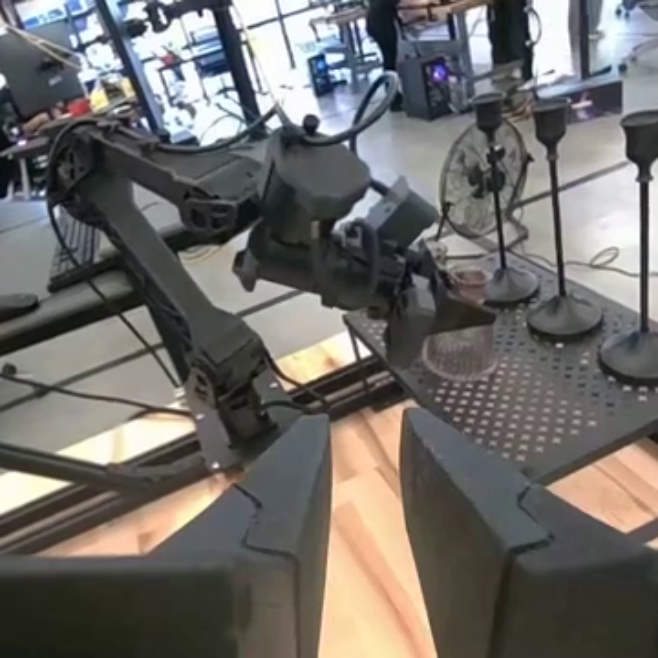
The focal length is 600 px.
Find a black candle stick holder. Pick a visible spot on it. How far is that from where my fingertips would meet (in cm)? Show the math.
Where the fingertips would meet: pixel (370, 432), depth ≈ 10.9 cm
Black candle stick holder: pixel (644, 357), depth ≈ 48.1 cm
Forward = object depth - fingertip depth = 48.1 - 10.9 = 37.2 cm
Right of the fingertips ≈ 26.0 cm
Down from the fingertips ≈ 0.2 cm
Straight-line distance = √(forward² + right² + down²) = √(37.2² + 26.0² + 0.2²) = 45.4 cm
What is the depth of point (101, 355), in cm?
292.7
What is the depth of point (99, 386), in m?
2.69
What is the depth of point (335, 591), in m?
0.54
